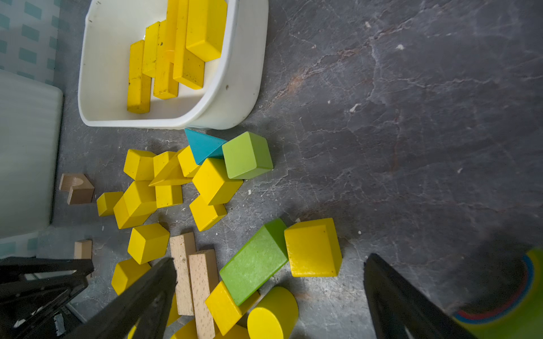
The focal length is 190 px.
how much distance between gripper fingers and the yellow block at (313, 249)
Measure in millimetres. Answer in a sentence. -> From the end effector fingertips to the yellow block at (313, 249) it is 42 mm.
